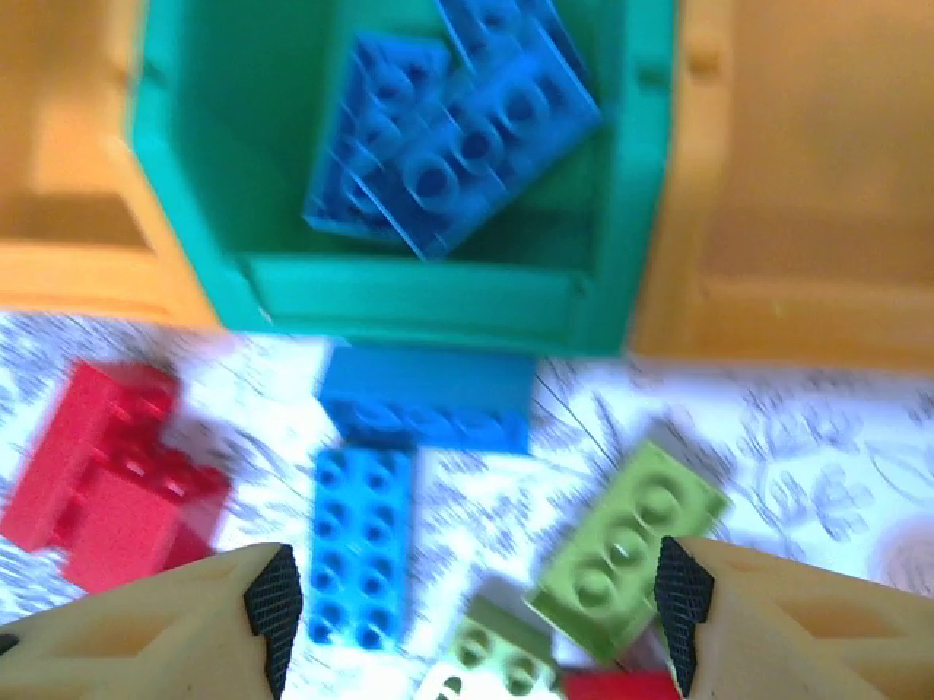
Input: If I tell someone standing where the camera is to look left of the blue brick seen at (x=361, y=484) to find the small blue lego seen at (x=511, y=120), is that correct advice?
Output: no
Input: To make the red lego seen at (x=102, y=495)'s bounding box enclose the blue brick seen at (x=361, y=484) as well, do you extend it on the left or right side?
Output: right
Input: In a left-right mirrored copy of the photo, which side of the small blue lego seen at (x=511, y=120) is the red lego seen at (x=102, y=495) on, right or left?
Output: right
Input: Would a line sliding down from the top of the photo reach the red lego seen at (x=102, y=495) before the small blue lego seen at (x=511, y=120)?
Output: no
